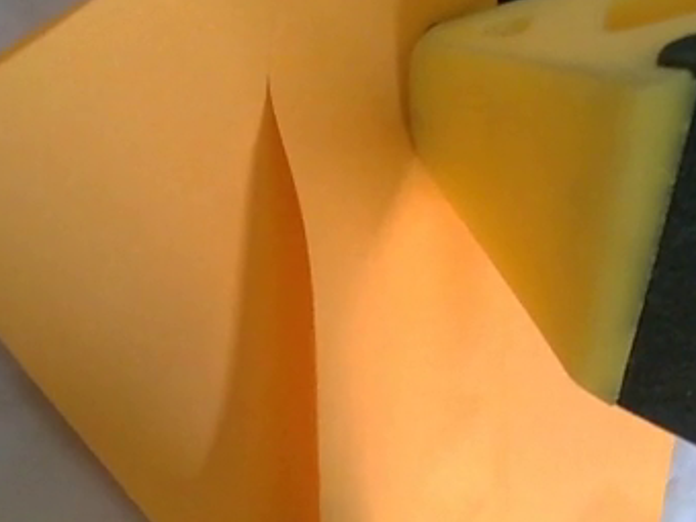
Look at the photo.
If you stretched a string from the point at x=232, y=95 straight to the point at x=394, y=58, how long would it be? A rough figure will do.
Answer: 22mm
Assess if the point at x=27, y=308 is at a larger distance from the camera than the point at x=394, y=58.
Answer: No
Looking at this photo, what's the depth of the point at x=232, y=95? A rough figure will do.
Answer: 82mm
What depth does the camera see the point at x=498, y=31 at? A rough figure will do.
Answer: 84mm
How far is the point at x=613, y=158 from where the picture was taken? A rough figure will do.
Answer: 65mm
